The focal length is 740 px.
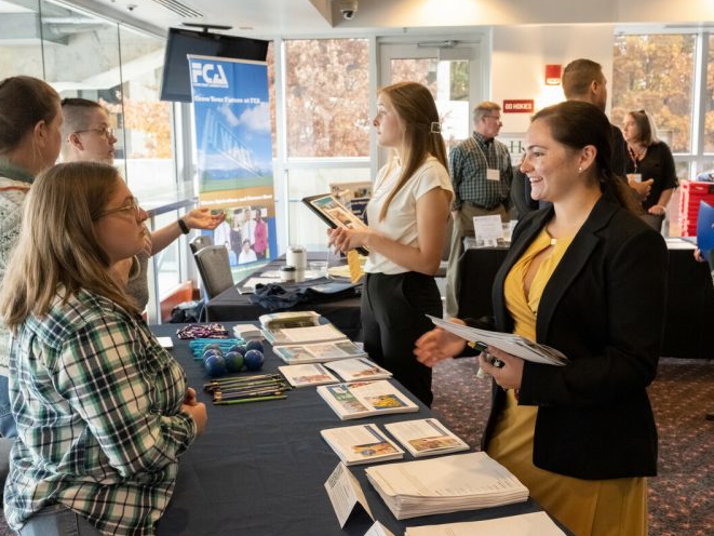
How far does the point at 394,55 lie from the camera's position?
747 centimetres

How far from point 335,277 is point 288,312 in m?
0.90

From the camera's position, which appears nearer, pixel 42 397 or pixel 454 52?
pixel 42 397

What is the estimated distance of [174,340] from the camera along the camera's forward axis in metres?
2.67

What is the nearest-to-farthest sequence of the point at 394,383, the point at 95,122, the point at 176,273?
the point at 394,383, the point at 95,122, the point at 176,273

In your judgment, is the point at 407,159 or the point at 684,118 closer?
the point at 407,159

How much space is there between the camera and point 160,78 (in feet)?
21.9

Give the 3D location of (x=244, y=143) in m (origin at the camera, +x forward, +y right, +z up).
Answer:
(6.44, -0.97, 1.08)

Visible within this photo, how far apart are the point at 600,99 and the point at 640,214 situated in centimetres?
186

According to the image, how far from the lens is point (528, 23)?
6896 mm

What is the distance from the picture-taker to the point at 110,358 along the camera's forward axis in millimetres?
1239

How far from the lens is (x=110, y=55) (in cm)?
571

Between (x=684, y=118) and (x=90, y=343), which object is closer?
(x=90, y=343)

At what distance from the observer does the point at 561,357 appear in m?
1.53

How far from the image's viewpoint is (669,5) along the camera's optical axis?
6.76 metres

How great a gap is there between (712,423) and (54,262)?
12.0 ft

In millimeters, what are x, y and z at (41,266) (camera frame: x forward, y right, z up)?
(1288, -543, 3)

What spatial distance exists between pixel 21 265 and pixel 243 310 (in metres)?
2.08

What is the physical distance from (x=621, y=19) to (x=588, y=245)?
608 cm

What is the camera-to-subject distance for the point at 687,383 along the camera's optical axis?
4.58 meters

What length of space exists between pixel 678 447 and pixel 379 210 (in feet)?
6.85

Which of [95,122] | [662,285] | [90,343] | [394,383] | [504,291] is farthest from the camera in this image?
[95,122]

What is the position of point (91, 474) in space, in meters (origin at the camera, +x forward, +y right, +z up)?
(1.29, -0.46, -0.36)
